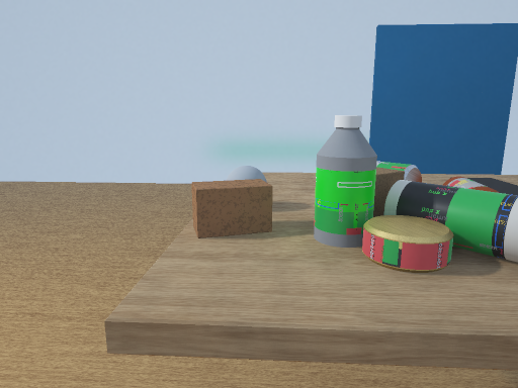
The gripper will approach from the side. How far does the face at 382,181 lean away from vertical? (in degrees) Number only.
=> 0
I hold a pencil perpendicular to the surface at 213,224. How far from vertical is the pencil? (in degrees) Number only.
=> 90
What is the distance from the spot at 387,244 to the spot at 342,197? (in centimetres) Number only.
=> 7
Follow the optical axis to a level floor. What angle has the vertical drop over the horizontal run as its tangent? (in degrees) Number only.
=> 12
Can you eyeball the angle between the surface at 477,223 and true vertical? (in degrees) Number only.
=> 9
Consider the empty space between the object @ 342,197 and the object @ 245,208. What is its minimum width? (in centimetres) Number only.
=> 5
